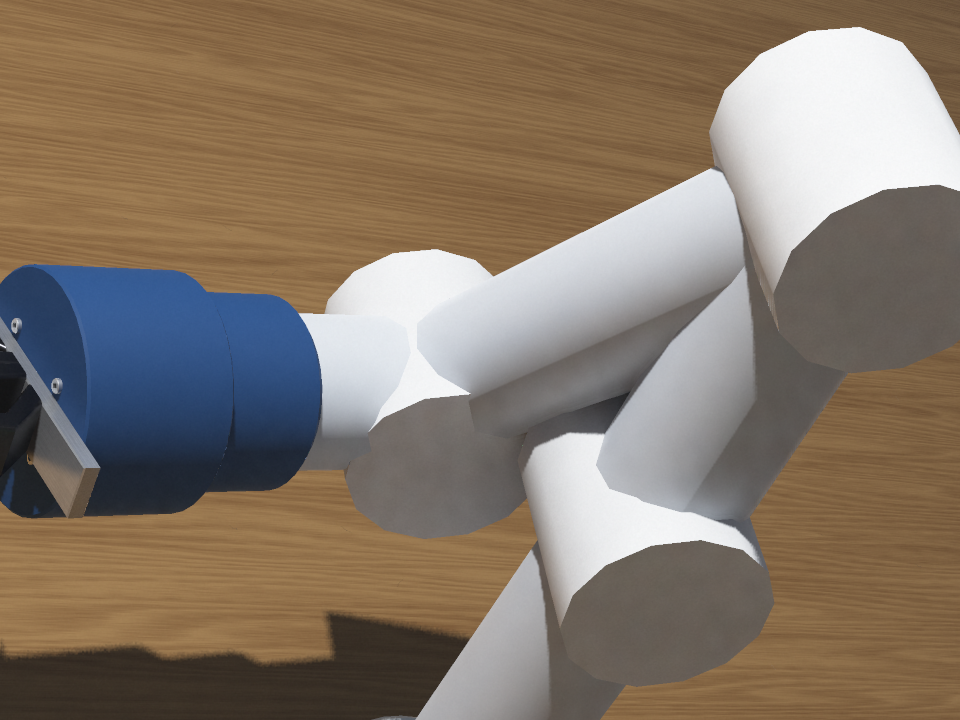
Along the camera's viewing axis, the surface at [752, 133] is 0.693 meters out.
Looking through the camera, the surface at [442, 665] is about 0.988 meters away.
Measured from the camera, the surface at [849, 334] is 0.683 meters away.
